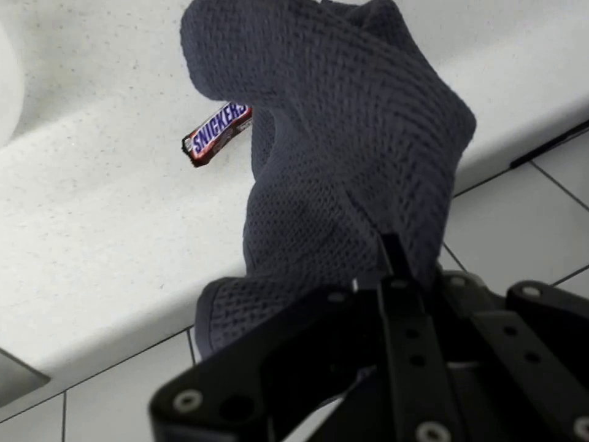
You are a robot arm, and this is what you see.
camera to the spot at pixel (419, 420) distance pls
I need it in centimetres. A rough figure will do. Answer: 7cm.
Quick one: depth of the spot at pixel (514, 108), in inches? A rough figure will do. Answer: 25in.
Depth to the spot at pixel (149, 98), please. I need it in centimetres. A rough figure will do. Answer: 45cm.
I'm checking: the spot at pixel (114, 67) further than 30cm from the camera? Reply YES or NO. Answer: YES.
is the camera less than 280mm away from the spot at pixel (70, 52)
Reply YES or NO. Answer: NO.
